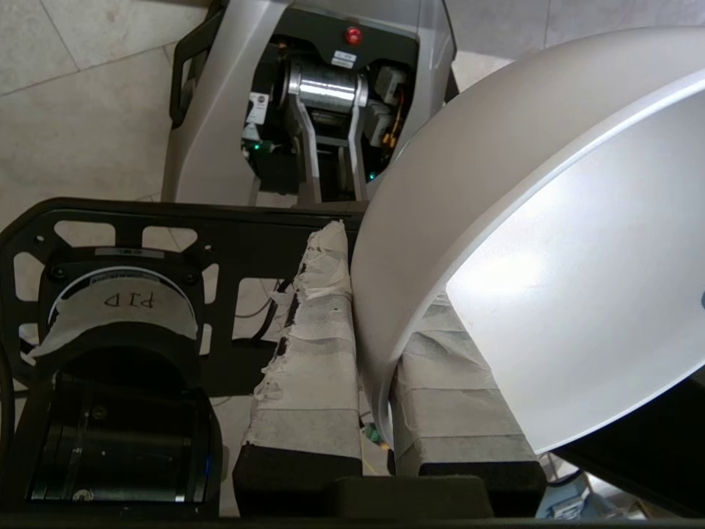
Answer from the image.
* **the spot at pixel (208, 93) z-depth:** 826 mm.
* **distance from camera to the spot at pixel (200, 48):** 802 mm.
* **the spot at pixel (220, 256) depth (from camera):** 320 mm.
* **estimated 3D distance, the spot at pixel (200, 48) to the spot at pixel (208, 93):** 71 mm.
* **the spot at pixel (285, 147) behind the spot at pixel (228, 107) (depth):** 170 mm.
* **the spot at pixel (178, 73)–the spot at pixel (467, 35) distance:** 670 mm.
